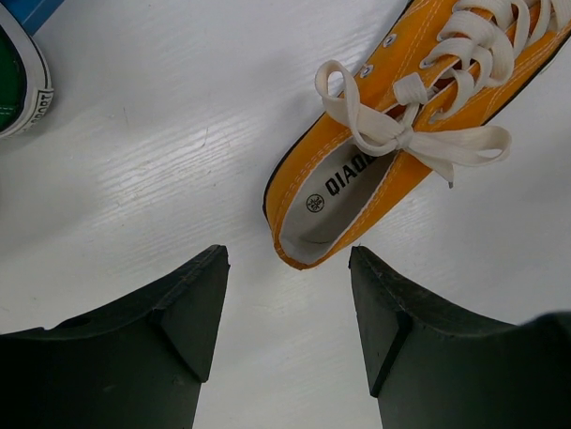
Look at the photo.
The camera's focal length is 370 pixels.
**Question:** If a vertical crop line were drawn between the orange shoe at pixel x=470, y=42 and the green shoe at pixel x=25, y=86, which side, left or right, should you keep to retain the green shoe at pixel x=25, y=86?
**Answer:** Left.

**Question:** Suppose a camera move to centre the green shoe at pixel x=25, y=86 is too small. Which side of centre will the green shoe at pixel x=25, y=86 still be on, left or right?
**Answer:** Left.

